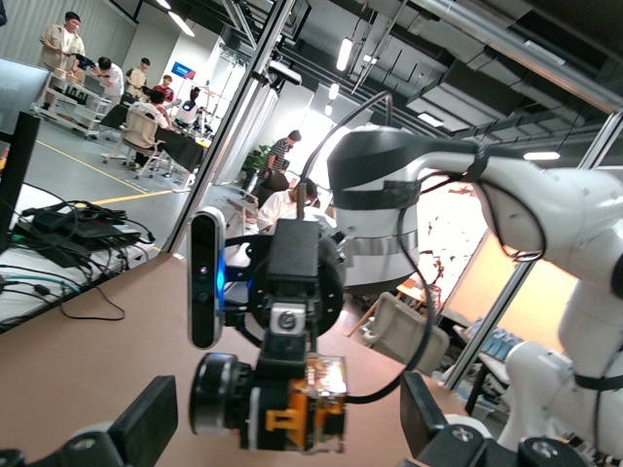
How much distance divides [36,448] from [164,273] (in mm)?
724

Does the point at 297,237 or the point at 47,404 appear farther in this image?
the point at 47,404

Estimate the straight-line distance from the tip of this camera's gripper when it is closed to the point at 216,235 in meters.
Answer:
0.177

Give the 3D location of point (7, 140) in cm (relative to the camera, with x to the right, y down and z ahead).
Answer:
(-72.3, -22.9, 88.1)

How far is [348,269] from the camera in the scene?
0.450 m

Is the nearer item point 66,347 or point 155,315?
point 66,347

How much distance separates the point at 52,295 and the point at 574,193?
39.18 inches

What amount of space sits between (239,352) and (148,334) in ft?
0.774

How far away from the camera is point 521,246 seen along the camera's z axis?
0.503 metres

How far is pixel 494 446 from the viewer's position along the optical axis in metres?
0.104

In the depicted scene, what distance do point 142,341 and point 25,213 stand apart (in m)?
0.557

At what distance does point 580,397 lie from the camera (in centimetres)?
66.6

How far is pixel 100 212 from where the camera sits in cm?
120.3

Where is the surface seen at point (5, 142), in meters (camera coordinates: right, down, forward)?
(-0.733, -0.226, 0.887)

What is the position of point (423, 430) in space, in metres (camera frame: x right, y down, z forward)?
(0.034, 0.059, 0.115)

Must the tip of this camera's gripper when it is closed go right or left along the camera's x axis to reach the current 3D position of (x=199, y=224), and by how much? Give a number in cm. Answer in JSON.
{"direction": "left", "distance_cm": 8.4}

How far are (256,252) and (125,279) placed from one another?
0.848 m

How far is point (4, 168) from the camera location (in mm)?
821

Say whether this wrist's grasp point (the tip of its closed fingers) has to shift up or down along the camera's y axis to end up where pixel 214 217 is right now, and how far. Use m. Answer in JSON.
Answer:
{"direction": "up", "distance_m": 0.079}

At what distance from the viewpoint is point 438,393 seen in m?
1.395

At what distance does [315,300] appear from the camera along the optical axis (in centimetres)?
28.4

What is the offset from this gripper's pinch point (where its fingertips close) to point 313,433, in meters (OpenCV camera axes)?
(0.010, 0.051, 0.052)

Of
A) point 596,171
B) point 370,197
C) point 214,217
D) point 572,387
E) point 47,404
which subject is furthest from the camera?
point 572,387

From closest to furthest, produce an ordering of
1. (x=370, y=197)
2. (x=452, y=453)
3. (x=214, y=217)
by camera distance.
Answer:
(x=452, y=453) < (x=214, y=217) < (x=370, y=197)

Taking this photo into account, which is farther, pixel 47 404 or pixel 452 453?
pixel 47 404

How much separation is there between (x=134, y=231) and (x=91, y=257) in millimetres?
259

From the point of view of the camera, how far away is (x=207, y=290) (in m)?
0.318
